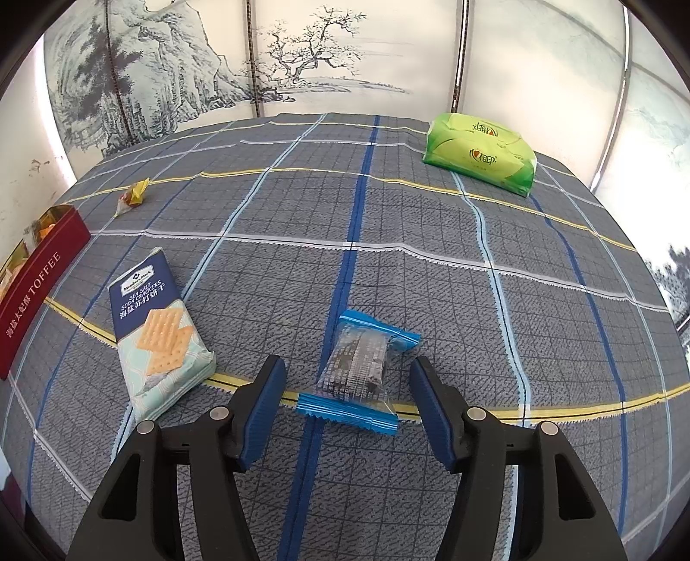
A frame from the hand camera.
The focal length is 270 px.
Input: Say the depth of the soda cracker pack seen at (155, 328). [millimetres]
Output: 121mm
Input: Let me know whether the green tissue pack seen at (481, 153) is farther from the camera than 170mm. (Y/N)
Output: Y
Input: Say the depth of the small yellow candy seen at (134, 194). [millimetres]
Output: 227mm
Input: So is the point at (353, 275) further from the camera than 80mm, would you say? (Y/N)
Output: Y
Input: Is the point at (158, 147) less than 960mm away from where the picture was taken? (Y/N)
Output: Y
Input: I'd like the distance from the camera to the point at (528, 114). [millimetres]
Output: 418mm
